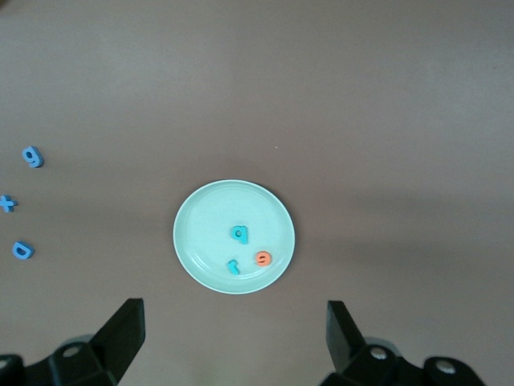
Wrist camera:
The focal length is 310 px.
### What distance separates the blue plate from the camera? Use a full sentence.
The blue plate has a depth from the camera of 20.1 inches.

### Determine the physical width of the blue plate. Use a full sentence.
The blue plate has a width of 7.8 inches.

